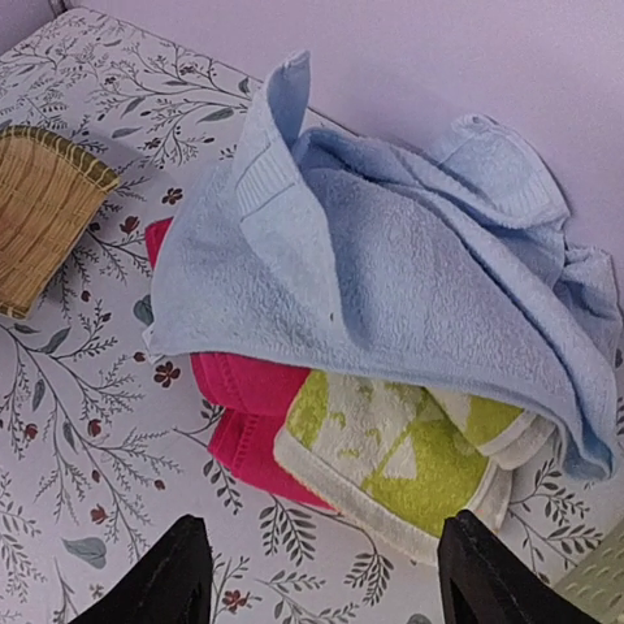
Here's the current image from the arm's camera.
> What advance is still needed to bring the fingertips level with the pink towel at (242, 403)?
104 mm or so.
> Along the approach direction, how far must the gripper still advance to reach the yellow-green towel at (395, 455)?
89 mm along the approach axis.
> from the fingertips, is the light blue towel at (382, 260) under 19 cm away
yes
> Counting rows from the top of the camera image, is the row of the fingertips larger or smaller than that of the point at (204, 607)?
The row number is smaller for the fingertips.
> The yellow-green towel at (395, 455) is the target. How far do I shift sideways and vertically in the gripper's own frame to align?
Shift 35 mm right and 61 mm down.
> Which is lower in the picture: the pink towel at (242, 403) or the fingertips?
The fingertips are lower in the picture.
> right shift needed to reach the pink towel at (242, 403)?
no
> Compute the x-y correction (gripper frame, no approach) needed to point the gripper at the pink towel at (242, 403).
Go 37 mm left and 40 mm down.
